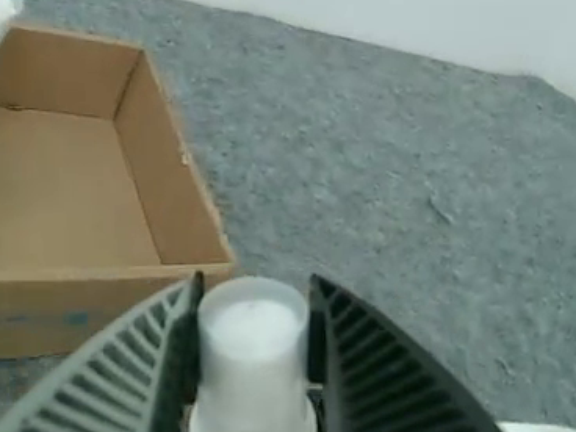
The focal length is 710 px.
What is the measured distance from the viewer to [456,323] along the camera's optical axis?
0.413 m

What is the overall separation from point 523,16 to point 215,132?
0.426 m

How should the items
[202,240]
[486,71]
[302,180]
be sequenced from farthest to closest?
[486,71], [302,180], [202,240]

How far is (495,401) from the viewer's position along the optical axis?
0.382m

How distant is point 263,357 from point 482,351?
32.0 centimetres

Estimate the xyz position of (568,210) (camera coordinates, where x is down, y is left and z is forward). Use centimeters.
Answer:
(-0.5, -23.2, 58.1)

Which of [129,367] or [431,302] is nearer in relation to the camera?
[129,367]

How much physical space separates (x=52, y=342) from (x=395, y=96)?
0.389 metres

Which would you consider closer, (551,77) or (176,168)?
(176,168)

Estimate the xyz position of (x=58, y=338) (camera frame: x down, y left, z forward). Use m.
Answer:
(0.046, 0.086, 0.271)

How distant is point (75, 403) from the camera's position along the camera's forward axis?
93 mm

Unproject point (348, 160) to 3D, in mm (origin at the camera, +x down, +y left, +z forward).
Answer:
(-38, -41, 483)

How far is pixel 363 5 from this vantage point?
0.623m

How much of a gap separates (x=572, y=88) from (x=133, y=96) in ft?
1.853

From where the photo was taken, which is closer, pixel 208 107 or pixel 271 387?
pixel 271 387

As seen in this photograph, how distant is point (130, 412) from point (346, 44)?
21.76 inches

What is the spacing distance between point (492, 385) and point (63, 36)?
0.290 metres

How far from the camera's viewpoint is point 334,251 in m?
0.406

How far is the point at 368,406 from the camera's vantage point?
9.4 centimetres

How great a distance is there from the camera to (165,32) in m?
0.493

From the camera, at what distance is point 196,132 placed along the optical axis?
428mm

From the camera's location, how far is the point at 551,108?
72.5 centimetres

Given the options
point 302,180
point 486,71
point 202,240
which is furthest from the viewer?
point 486,71
